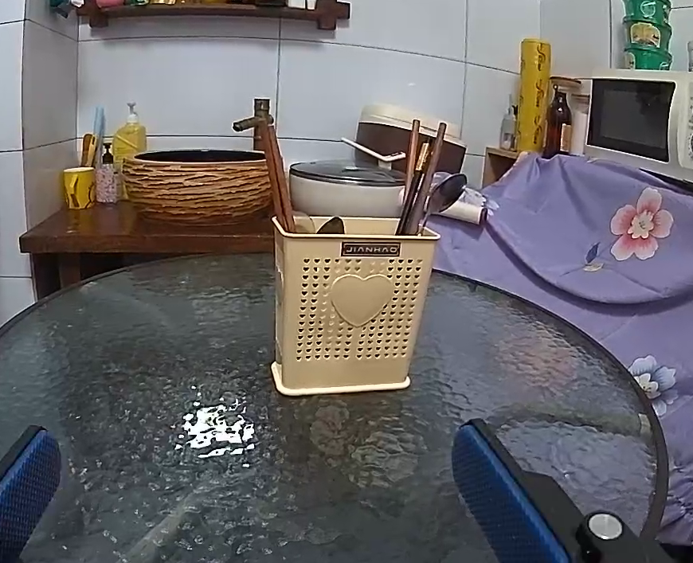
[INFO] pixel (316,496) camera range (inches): 12.9
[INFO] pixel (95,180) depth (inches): 45.7
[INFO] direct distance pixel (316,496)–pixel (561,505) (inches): 11.0
